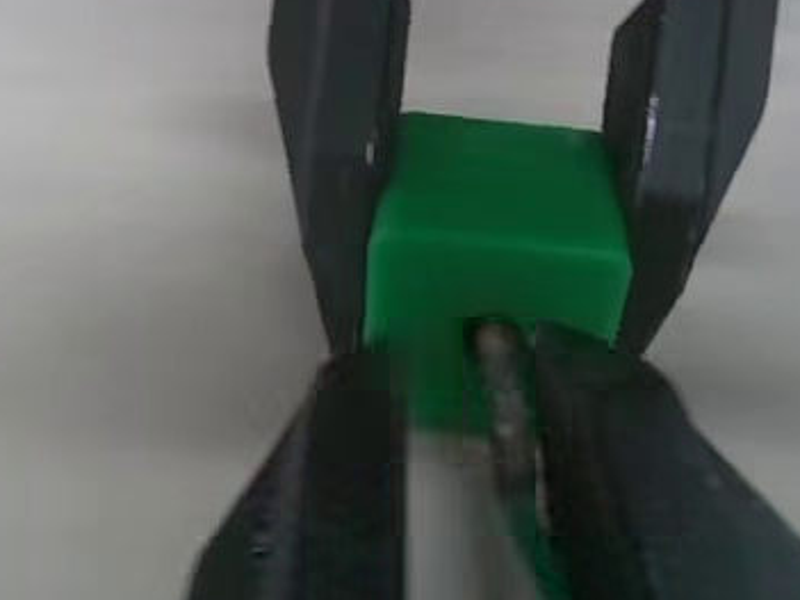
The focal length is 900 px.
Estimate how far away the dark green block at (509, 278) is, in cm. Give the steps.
Actual span ≈ 2.8 cm
Opposite edges: (367, 264), (626, 290)
Span in the image = √((626 − 367)² + (290 − 264)²) = 260 px
Depth = focal length × actual span / span in the image = 900 × 2.8 / 260 = 9.7 cm
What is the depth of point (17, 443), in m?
0.11
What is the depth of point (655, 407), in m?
0.08
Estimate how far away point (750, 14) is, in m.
0.10
